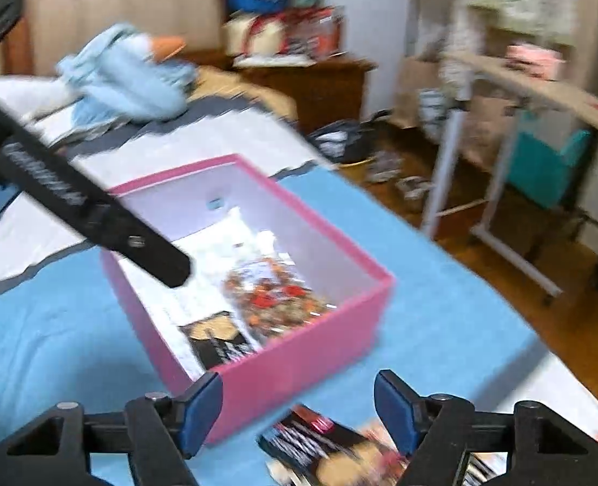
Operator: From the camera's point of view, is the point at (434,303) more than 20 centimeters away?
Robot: yes
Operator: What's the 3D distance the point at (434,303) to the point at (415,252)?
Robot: 9.8 centimeters
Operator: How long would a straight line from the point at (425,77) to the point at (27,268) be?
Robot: 146.5 centimeters
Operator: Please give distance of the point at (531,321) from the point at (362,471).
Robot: 97.5 centimeters
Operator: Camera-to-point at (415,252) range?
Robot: 52.5 centimeters
